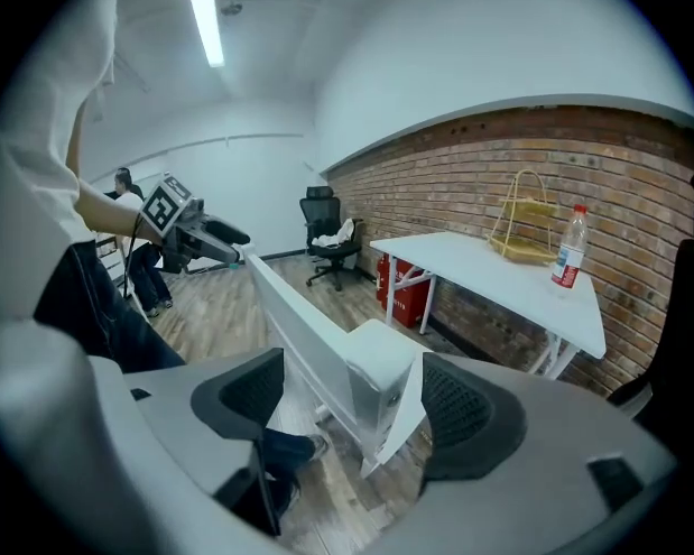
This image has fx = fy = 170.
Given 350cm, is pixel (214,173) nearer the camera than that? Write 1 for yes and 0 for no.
1
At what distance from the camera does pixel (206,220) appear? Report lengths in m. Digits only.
0.262
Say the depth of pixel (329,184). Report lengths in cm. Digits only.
261.9
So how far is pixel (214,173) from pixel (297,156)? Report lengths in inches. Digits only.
54.6
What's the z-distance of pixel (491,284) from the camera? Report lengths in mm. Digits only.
339
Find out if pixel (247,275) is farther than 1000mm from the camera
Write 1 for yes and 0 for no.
1
